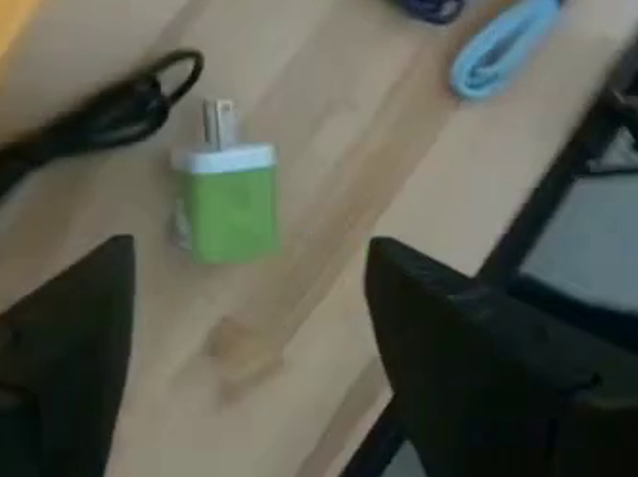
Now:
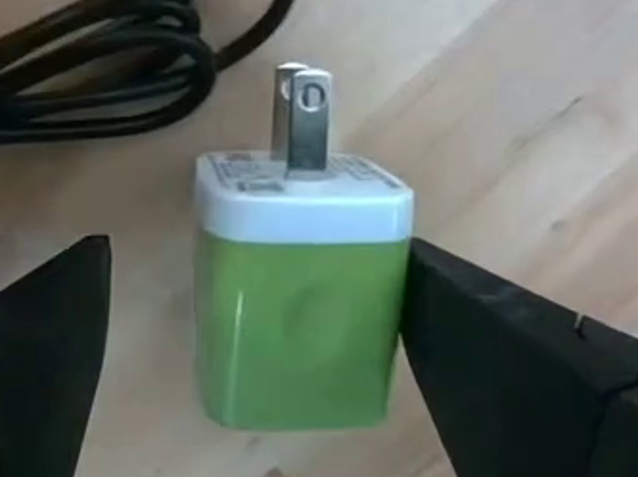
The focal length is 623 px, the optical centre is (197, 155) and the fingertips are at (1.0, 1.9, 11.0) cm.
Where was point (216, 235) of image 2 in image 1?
[194, 172]
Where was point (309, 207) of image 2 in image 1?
[232, 156]
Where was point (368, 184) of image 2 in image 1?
[255, 144]
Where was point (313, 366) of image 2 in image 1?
[242, 226]
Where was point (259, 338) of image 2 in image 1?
[218, 215]
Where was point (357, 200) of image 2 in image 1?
[251, 150]
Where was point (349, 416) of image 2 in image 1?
[262, 247]
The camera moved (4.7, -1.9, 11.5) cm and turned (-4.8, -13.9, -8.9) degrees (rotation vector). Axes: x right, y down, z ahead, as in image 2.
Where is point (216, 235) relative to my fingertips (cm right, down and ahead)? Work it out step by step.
Match in image 1: (194, 172)
Lens distortion: small
Corrected for the turn = (194, 172) rotated by (4.8, 13.9, 8.9) degrees = (349, 131)
Shift in x = 349 − 216 = 133 px
Pixels from centre = 349 − 197 = 152 px
Depth = (focal length × move right − pixels from centre × move ahead) / shift = (623 × 4.7 − 152 × 11.5) / 133 = (2928.1 − 1748) / 133 = 1180.1 / 133 = 8.9 cm
Right of the camera = (x − centre x) × depth / focal length = (216 − 197) × 8.9 / 623 = 0.3 cm
Down from the camera = (y − centre y) × depth / focal length = (235 − 155) × 8.9 / 623 = 1.1 cm
Offset = (right, down, depth) − fingertips = (0.3, 1.1, 8.9) − (1.0, 1.9, 11.0) = (-0.7, -0.8, -2.1) cm
Between the fingers? maybe
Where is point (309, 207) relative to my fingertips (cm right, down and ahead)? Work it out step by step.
Match in image 1: (232, 156)
Lens distortion: small
Corrected for the turn = (232, 156) rotated by (4.8, 13.9, 8.9) degrees = (392, 120)
Shift in y = 120 − 207 = -87 px
Pixels from centre = 120 − 155 = -35 px
Depth = (focal length × move down − pixels from centre × move ahead) / shift = (623 × (-1.9) − (-35) × 11.5) / (-87) = (-1183.7 − (-402.5)) / (-87) = -781.2 / (-87) = 9.0 cm
Right of the camera = (x − centre x) × depth / focal length = (309 − 197) × 9.0 / 623 = 1.6 cm
Down from the camera = (y − centre y) × depth / focal length = (207 − 155) × 9.0 / 623 = 0.8 cm
Offset = (right, down, depth) − fingertips = (1.6, 0.8, 9.0) − (1.0, 1.9, 11.0) = (0.6, -1.1, -2.0) cm
Between the fingers? maybe
